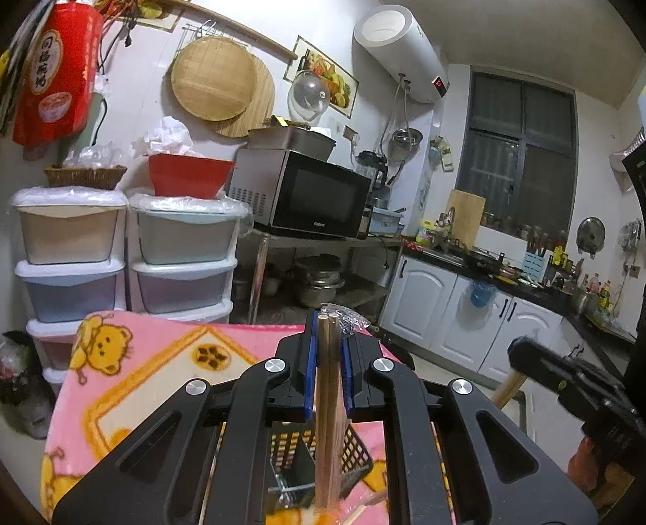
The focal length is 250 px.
- Which of the spot at (231,242) and the spot at (276,310) is the camera farther from?
A) the spot at (231,242) B) the spot at (276,310)
- B)
- How far back from the lens is the spot at (332,325)?
A) 20.7 in B) 11.8 in C) 6.7 in D) 3.8 in
- D)
- From the camera's point of view, is the spot at (243,247) more than 100 in away?
A) Yes B) No
- B)
- What is the Euclidean distance between the spot at (346,135) and the spot at (332,325)?
A) 38.1 in B) 63.3 in
- B)
- please estimate depth for the spot at (346,135)
A) 57.8 in B) 91.6 in
- A)
- The spot at (499,282): less than 80 in from camera?
A) Yes B) No
- A)
